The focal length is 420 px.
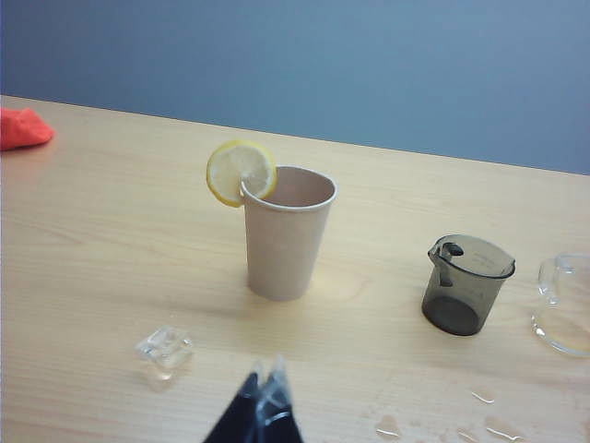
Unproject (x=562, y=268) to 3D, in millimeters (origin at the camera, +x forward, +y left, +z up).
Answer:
(443, -273, -48)

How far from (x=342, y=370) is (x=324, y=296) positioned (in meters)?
0.08

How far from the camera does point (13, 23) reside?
0.67 m

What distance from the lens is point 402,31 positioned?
2.070 feet

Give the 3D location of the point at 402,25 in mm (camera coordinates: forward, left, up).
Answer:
(626, -148, 294)

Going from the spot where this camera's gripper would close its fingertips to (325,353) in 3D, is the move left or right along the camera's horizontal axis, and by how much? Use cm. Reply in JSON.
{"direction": "right", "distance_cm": 2.6}

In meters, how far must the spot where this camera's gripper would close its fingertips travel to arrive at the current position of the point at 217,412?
0.18

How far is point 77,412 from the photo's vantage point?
0.793 ft

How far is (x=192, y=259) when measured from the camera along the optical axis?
38.0cm

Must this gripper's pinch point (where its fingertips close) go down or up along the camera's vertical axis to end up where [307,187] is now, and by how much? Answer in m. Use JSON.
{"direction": "up", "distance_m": 0.067}

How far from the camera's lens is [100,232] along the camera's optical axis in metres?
0.40

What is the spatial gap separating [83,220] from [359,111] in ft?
1.50

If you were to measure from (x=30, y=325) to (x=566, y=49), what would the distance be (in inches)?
29.46

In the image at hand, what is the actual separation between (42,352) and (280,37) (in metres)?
0.54

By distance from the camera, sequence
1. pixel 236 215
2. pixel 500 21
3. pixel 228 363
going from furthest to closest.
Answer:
pixel 500 21
pixel 236 215
pixel 228 363

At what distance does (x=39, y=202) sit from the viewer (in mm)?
434

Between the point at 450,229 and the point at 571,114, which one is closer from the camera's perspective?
the point at 450,229

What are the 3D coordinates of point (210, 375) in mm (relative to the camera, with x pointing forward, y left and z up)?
(274, 60, -99)

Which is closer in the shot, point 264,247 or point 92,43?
point 264,247

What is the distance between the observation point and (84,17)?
0.66m

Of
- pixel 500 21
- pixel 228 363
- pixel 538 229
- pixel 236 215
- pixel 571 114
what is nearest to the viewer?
pixel 228 363

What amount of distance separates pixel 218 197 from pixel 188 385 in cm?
13.3

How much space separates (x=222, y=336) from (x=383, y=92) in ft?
1.68

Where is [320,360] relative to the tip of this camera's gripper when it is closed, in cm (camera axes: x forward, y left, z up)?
(20.1, -2.2, -5.9)

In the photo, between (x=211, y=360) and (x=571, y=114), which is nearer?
(x=211, y=360)

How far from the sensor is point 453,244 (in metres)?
0.35

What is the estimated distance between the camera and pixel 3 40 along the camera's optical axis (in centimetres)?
68.1
